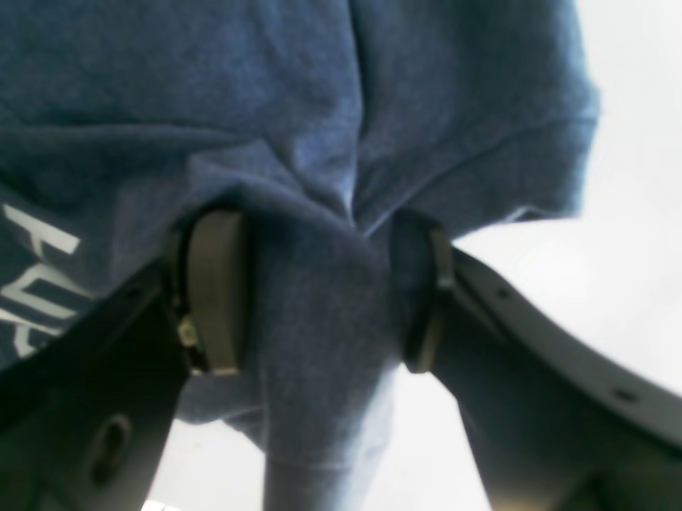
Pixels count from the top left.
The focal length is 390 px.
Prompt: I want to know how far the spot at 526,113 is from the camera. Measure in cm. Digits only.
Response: 11.7

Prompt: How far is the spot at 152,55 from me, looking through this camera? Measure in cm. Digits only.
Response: 11.5

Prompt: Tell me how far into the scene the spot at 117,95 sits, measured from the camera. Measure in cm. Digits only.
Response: 11.8

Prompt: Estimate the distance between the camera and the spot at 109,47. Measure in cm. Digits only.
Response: 11.5

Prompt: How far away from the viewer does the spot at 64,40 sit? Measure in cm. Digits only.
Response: 11.4

